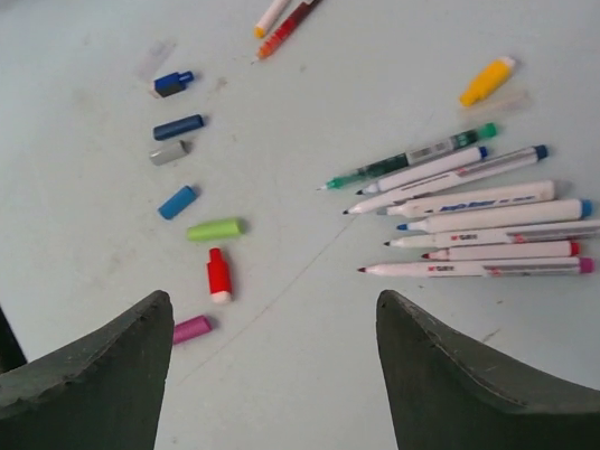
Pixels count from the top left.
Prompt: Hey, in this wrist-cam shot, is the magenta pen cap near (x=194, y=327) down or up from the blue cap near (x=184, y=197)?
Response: down

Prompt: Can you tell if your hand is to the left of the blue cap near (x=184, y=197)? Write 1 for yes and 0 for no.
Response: 0

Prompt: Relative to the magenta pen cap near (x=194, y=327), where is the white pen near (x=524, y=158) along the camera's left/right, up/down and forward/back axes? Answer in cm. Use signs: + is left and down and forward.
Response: [-21.2, -11.2, -3.7]

